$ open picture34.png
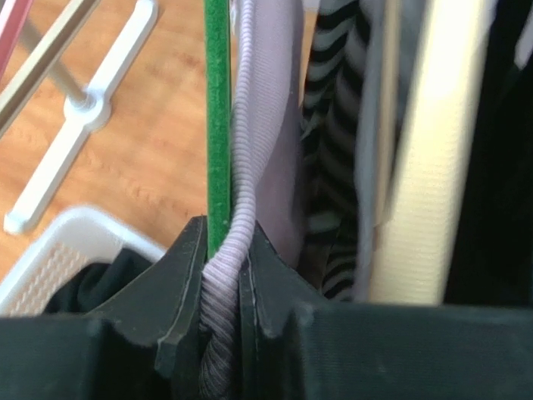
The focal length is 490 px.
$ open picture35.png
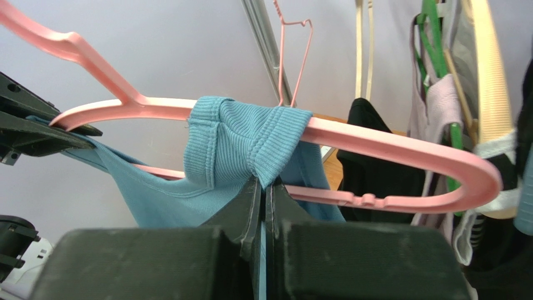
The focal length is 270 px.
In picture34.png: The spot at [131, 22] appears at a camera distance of six hundred seventy-six millimetres.
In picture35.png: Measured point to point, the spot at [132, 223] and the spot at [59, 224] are one hundred ninety-one millimetres apart.
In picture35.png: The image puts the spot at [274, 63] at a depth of one thousand nine millimetres.
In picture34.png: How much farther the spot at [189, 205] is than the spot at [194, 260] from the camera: four hundred ninety-three millimetres.
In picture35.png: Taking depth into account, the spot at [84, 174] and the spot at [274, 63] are seven hundred sixteen millimetres apart.
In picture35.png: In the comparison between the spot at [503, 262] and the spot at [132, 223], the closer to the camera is the spot at [503, 262].
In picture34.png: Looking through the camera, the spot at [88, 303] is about four hundred fifty-two millimetres away.
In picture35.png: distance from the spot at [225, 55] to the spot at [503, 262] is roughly eight hundred forty-six millimetres
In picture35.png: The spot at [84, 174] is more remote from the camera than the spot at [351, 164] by three hundred forty-nine millimetres.
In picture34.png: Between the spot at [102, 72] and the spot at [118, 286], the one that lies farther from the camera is the spot at [102, 72].
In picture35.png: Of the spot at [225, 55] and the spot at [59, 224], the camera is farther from the spot at [225, 55].
